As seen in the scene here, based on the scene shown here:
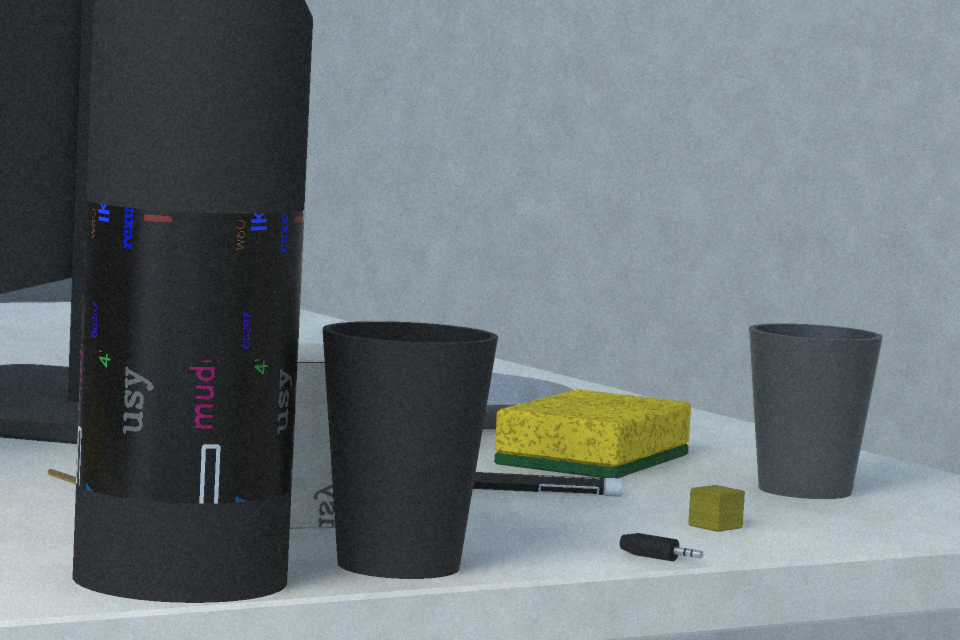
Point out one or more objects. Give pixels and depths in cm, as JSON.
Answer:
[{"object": "pencil", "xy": [549, 484], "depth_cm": 137.2}]

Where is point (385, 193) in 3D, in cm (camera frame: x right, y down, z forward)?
(-19.1, -25.5, 551.0)

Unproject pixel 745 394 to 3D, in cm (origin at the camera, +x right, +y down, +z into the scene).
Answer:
(45.4, 12.7, 467.1)

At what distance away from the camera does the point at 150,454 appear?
1.075 meters

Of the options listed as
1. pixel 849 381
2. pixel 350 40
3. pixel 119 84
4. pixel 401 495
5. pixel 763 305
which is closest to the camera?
pixel 119 84

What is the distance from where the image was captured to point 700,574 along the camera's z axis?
120.4cm

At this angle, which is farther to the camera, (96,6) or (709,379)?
(709,379)

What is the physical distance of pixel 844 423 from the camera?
4.578 ft

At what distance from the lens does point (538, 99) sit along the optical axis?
5.106 m

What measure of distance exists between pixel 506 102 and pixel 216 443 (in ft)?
13.573

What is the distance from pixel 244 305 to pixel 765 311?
141.67 inches

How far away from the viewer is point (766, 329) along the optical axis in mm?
1436

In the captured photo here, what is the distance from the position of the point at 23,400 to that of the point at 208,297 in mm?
485

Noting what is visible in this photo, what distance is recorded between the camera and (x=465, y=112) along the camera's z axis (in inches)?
208.23

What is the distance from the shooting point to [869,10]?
4414mm

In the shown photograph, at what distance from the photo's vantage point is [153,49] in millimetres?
1059

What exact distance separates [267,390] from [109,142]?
0.381 ft

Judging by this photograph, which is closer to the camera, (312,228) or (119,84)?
(119,84)
